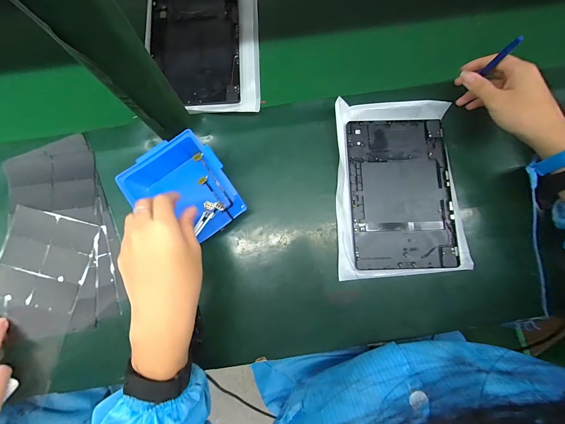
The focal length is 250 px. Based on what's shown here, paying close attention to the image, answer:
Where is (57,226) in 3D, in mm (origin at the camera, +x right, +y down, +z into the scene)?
(-346, 23, 388)

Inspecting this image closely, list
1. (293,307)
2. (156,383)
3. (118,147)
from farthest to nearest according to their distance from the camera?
(118,147), (293,307), (156,383)

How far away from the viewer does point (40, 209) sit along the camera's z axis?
39.5 centimetres

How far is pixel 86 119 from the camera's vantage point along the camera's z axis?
628 millimetres

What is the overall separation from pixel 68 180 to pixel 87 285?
6.67 inches

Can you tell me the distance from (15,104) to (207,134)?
48.7 centimetres

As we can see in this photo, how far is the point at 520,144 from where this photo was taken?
34.7 centimetres

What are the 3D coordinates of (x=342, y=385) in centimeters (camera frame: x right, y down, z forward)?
(7.1, 20.3, 29.6)

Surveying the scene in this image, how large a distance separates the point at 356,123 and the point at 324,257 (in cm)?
22.2

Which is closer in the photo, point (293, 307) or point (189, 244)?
point (189, 244)

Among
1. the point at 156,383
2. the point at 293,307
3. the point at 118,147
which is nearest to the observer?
the point at 156,383

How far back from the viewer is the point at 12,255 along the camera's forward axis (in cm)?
38.7

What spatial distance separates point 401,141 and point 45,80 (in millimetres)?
749

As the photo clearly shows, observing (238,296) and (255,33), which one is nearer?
(238,296)

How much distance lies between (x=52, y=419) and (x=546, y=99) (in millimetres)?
927

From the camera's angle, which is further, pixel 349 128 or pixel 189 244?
pixel 349 128

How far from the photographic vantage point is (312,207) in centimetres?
39.8

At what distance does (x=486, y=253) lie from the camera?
38.0cm

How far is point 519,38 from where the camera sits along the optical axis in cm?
31.7

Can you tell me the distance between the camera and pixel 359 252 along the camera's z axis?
0.381 m

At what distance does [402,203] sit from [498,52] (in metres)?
0.236

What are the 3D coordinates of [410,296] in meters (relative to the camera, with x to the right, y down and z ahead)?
(0.191, 0.126, 0.378)

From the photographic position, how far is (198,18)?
457mm
